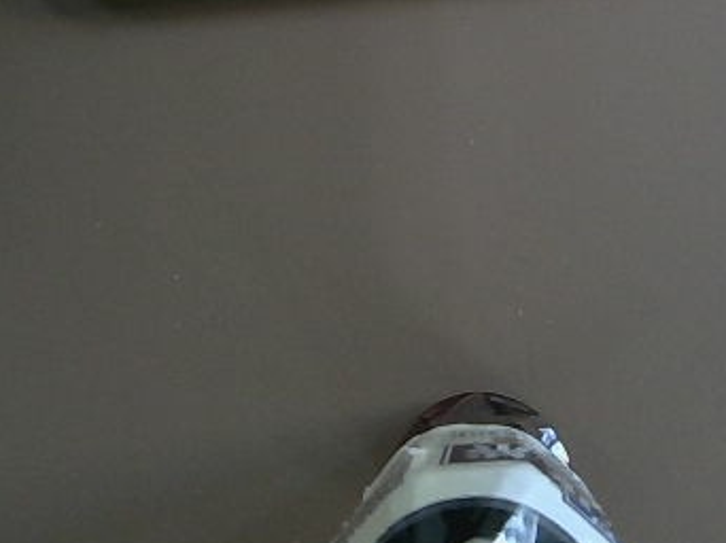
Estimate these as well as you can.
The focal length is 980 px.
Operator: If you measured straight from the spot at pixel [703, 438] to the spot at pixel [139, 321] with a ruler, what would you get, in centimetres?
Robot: Roughly 21.3 centimetres.
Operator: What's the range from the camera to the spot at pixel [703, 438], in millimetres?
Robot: Roughly 353 millimetres.
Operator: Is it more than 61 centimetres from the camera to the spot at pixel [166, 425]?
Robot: Nope.
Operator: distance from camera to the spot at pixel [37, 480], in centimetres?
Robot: Roughly 38.2 centimetres.
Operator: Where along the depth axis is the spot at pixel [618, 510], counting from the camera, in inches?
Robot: Roughly 14.0 inches.
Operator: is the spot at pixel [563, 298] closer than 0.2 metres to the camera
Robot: Nope.
